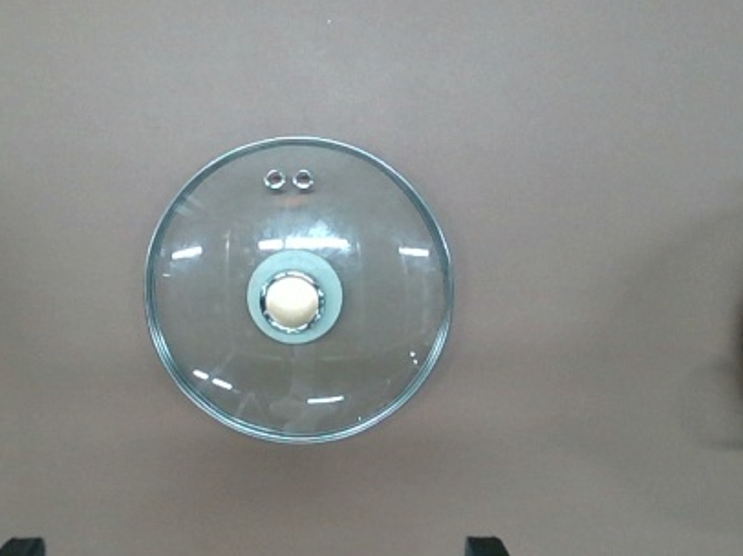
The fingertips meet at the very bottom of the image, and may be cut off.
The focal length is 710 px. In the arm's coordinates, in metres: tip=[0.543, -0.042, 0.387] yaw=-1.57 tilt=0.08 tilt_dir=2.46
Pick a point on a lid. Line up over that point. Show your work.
Lid: at (299, 264)
Where the gripper would land: (311, 301)
Error right in the image ≈ -0.010 m
Error up in the image ≈ 0.024 m
Image right, in the arm's axes = (cos(yaw), sin(yaw)) = (cos(-1.57), sin(-1.57)) = (0.001, -1.000)
Image up, in the arm's axes = (-sin(yaw), cos(yaw)) = (1.000, 0.001)
Move = error right · image right + error up · image up = -0.010 · (0.001, -1.000) + 0.024 · (1.000, 0.001) = (0.024, 0.010) m
Target = tip + move = (0.543, -0.042) + (0.024, 0.010) = (0.567, -0.032) m
Length of the move = √(0.024² + 0.010²) = 0.026 m
Lined up to begin with (within 0.02 m)? 0.026 ≥ 0.02, so no
